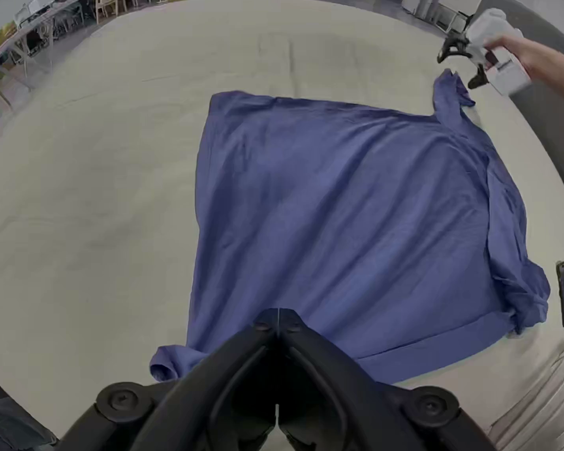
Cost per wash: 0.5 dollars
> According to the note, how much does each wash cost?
0.5 dollars
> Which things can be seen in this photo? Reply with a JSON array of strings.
["blue-purple cloth", "pale table", "black gripper", "hand", "white and black device"]
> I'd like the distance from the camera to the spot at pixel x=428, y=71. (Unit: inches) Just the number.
16.9
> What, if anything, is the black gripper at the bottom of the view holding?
It doesn't appear to be holding anything.
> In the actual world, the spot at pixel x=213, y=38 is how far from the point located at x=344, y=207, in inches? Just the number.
19.7
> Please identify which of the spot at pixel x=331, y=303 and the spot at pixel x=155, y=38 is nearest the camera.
spot at pixel x=331, y=303
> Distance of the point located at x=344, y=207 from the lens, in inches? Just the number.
9.7
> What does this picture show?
A blue-purple cloth lies partly spread out on a pale surface, with a black gripper at the bottom edge and a hand holding a white and black device at the upper right.
